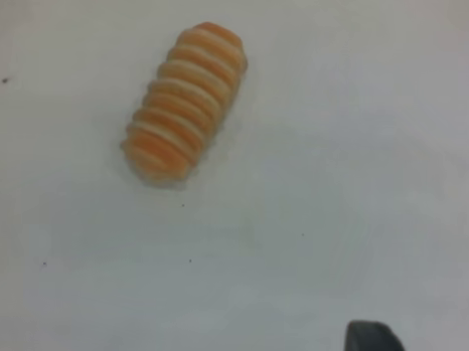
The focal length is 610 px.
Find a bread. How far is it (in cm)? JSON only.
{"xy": [185, 102], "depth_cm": 45.7}
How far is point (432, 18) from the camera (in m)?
0.550
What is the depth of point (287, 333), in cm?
42.6
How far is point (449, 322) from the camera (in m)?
0.430
